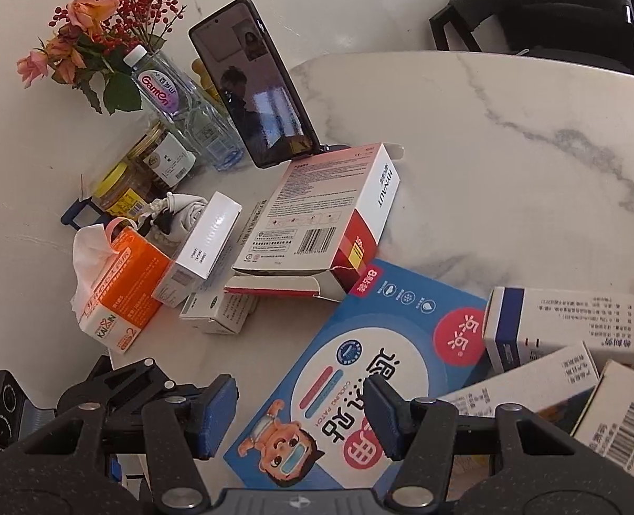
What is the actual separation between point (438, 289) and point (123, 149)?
0.544 meters

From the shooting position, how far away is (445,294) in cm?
22.3

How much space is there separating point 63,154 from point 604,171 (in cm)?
72.8

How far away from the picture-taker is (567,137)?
0.891 ft

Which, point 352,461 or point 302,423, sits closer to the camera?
point 352,461

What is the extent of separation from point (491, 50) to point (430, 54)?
0.702m

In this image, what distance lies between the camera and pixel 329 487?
0.184 m

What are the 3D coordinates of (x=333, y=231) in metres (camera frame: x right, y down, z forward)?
(0.011, -0.019, 0.279)

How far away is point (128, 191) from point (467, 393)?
579 millimetres

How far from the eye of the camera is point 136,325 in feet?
1.350

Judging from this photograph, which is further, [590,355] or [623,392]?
[590,355]

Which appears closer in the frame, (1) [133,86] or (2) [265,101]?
(2) [265,101]

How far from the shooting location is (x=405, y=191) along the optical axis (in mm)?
335

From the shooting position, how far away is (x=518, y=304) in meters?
0.159

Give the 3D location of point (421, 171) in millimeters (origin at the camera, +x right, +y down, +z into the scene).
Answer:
(94, -78, 340)

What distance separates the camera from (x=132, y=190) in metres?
0.572

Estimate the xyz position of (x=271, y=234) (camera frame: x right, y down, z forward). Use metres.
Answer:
(-0.037, -0.019, 0.320)

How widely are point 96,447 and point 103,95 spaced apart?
21.46 inches

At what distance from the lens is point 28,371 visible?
63.0cm

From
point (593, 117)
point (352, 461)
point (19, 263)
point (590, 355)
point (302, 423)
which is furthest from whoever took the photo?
point (19, 263)

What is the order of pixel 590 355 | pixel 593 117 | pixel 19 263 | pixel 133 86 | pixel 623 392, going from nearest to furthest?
pixel 623 392 → pixel 590 355 → pixel 593 117 → pixel 133 86 → pixel 19 263

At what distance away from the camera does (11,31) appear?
1.358ft

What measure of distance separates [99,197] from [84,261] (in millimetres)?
220
